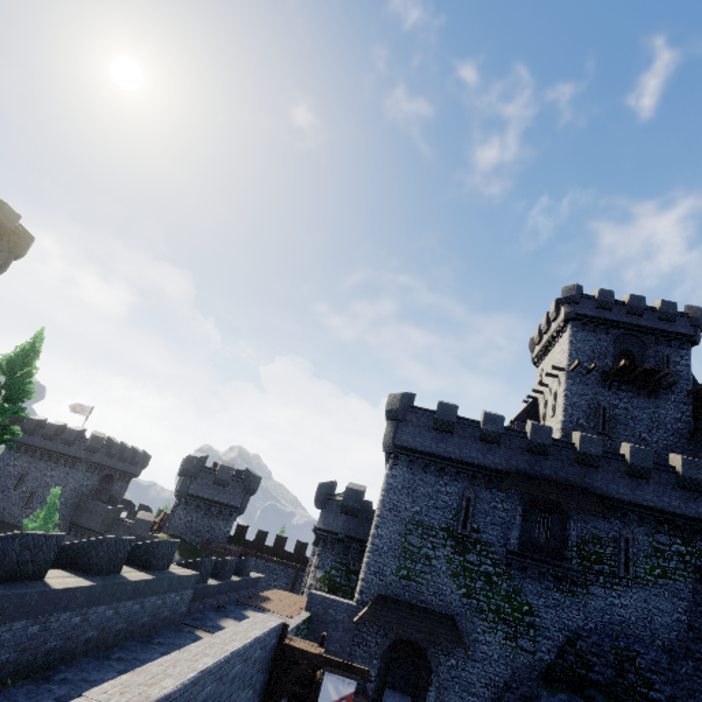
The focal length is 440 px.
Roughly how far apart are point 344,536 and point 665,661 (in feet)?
63.2

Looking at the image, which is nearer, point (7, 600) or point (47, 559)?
point (7, 600)

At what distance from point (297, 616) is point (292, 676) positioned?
26.8ft

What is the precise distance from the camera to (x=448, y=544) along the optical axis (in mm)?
25335

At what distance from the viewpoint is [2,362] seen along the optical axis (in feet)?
96.7

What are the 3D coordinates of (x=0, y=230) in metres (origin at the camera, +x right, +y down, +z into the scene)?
(-23.70, -8.12, 31.66)

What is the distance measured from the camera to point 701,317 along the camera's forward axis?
34.6 m

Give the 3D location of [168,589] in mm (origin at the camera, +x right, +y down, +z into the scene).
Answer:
(-5921, 7891, 14634)

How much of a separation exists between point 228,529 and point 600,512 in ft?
100

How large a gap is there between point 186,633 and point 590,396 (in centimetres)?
3162

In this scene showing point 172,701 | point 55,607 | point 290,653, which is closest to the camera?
point 172,701

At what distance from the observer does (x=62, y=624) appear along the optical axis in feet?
33.5

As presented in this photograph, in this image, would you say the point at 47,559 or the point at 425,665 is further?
the point at 425,665

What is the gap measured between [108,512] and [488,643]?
1251 inches

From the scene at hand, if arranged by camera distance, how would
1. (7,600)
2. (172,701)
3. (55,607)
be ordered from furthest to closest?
(55,607)
(7,600)
(172,701)

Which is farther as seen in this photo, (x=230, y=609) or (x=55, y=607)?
(x=230, y=609)

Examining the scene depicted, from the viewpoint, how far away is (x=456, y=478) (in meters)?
26.7

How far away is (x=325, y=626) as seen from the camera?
24150mm

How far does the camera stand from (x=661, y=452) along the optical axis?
31.4 m

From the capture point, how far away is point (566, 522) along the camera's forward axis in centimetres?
2550

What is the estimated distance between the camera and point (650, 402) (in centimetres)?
3307

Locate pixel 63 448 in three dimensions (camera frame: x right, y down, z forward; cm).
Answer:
(-3135, 1093, 5008)

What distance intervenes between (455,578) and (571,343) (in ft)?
71.7
